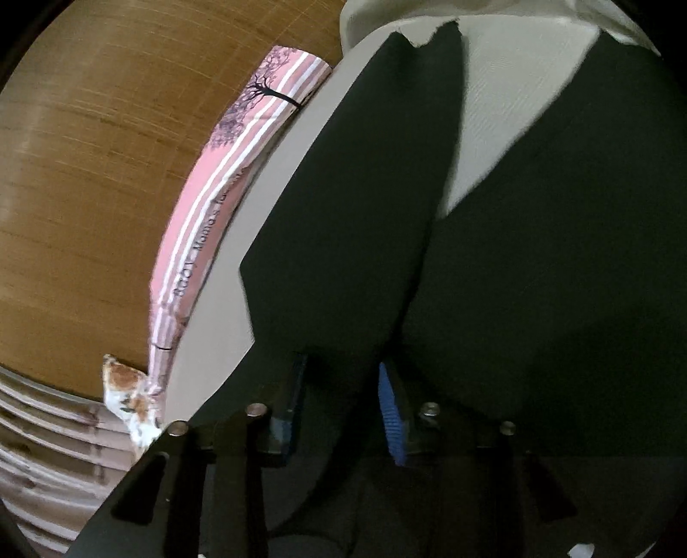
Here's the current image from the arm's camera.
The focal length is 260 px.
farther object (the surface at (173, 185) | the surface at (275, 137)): surface at (173, 185)
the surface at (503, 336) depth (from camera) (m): 0.088
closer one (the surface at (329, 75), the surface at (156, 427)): surface at (329, 75)
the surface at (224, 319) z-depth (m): 0.321
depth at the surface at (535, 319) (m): 0.082
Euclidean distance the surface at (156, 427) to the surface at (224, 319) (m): 0.783
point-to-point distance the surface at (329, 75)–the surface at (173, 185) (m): 0.403
